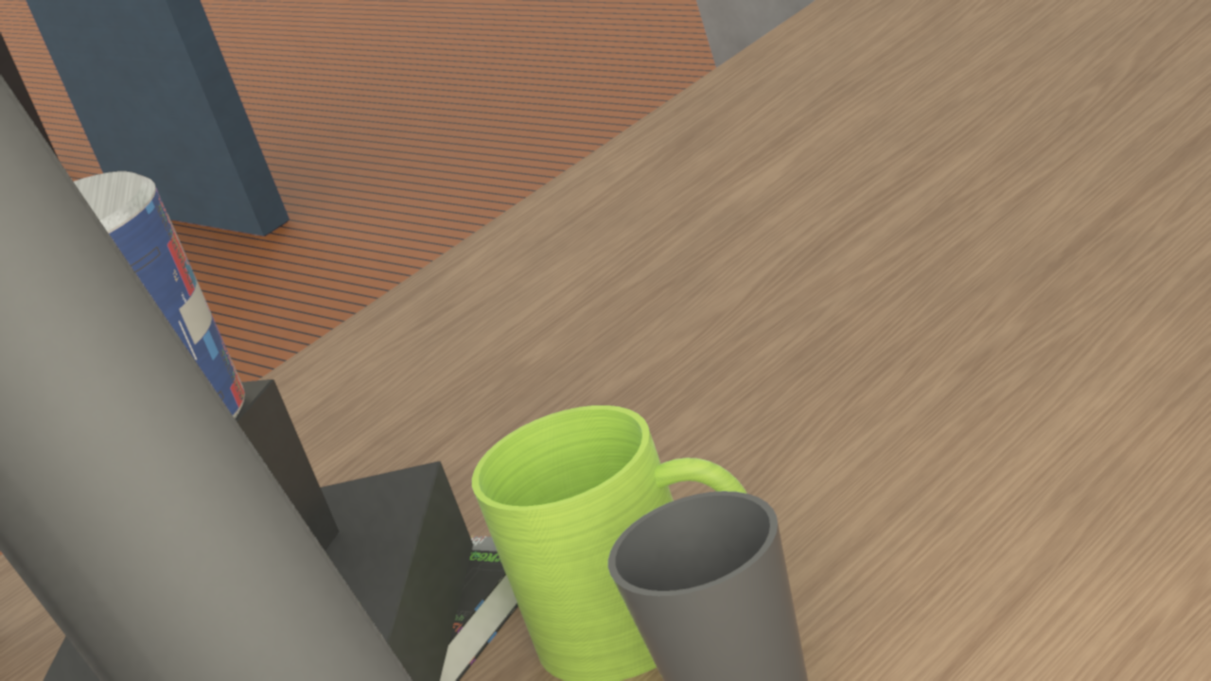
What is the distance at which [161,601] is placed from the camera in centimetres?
54.1

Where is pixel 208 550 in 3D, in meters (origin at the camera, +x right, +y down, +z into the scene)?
(-0.102, 0.054, 0.543)

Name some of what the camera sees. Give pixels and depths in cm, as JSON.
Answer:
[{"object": "mug", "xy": [578, 530], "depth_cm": 89.3}]

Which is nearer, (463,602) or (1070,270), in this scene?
(463,602)

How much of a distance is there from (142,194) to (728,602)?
0.294 metres

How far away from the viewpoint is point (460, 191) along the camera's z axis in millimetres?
3184

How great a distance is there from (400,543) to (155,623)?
40.4 centimetres

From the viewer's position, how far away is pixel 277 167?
352.8 cm

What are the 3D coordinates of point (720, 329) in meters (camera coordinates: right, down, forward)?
(0.065, -0.006, 1.193)

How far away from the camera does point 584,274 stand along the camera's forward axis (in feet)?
4.307

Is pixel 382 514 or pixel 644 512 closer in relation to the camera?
pixel 644 512

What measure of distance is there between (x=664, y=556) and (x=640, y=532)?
16 mm

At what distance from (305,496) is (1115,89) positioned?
627 mm

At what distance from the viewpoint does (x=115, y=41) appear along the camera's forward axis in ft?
10.689

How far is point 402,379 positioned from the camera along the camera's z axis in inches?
49.59

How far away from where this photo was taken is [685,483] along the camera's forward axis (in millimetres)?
1057

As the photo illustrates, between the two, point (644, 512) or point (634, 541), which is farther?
point (644, 512)

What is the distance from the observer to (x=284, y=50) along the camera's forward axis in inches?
162.36
